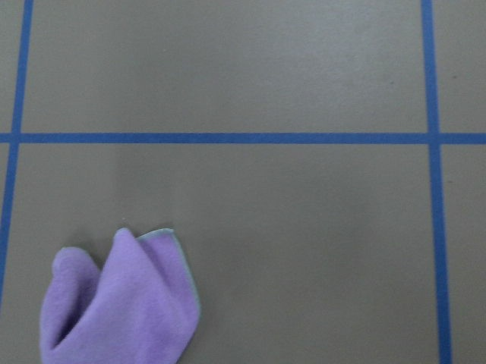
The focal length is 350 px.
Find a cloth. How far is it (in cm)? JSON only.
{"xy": [130, 312], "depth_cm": 27.4}
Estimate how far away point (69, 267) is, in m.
0.298
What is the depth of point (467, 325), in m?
0.284
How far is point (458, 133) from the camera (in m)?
0.305
